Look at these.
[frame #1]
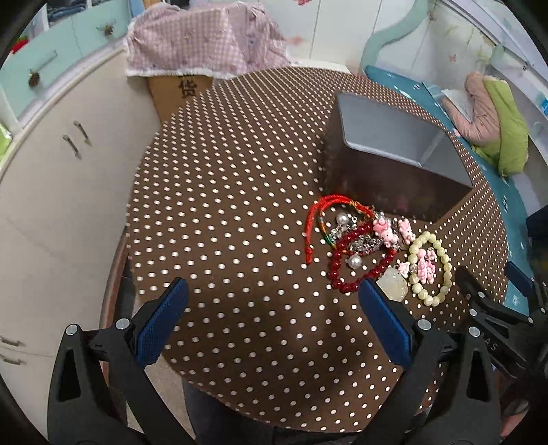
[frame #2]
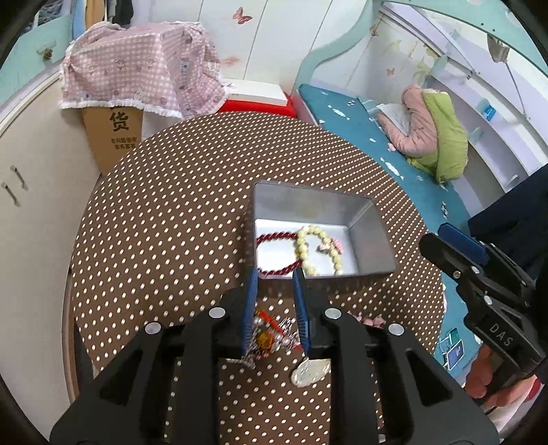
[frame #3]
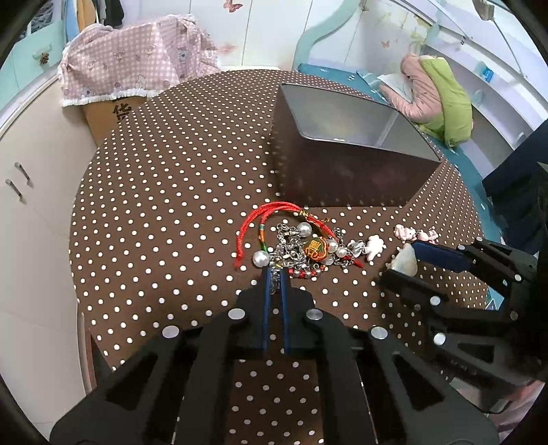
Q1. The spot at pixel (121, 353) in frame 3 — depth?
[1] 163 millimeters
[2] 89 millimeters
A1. 2

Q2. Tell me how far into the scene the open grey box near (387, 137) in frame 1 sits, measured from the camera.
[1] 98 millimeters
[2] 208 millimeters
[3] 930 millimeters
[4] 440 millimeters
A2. 2

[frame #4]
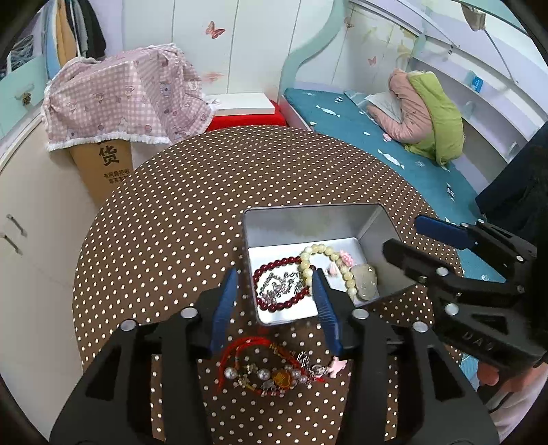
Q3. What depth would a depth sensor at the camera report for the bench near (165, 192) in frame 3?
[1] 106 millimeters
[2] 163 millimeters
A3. 2

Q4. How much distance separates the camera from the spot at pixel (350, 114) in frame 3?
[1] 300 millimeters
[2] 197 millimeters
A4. 2

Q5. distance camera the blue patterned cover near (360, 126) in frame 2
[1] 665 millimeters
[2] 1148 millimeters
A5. 2

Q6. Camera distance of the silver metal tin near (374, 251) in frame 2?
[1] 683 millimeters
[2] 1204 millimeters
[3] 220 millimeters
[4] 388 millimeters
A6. 3

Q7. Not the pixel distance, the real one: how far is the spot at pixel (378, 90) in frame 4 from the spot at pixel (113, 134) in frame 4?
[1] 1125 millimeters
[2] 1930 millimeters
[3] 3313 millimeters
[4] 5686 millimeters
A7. 2

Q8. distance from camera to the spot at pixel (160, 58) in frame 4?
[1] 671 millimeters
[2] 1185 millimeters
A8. 1

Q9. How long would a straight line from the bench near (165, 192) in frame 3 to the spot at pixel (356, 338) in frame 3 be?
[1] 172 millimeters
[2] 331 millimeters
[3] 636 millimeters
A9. 1

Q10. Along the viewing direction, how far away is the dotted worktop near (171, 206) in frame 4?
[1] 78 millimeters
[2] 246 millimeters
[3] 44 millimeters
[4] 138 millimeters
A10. 2

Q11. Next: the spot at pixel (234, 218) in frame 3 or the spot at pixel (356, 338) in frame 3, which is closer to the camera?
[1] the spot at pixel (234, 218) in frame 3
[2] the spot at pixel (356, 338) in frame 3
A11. 2

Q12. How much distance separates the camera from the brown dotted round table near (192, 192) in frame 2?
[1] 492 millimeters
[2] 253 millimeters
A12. 2

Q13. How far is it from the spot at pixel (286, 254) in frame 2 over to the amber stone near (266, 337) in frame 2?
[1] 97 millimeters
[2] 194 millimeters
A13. 1

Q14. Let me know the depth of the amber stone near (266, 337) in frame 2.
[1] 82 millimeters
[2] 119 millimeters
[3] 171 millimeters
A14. 3

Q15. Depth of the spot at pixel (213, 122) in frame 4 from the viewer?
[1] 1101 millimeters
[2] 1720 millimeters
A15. 1

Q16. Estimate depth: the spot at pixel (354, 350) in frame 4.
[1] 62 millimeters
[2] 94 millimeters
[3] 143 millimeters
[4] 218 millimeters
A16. 1

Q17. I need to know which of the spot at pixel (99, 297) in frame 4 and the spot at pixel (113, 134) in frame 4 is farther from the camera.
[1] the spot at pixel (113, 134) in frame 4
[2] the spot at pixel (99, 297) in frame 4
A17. 1

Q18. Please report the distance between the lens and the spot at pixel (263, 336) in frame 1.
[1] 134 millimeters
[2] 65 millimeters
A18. 1

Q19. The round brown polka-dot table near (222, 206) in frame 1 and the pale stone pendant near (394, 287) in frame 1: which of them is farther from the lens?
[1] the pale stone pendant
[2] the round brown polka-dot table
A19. 2

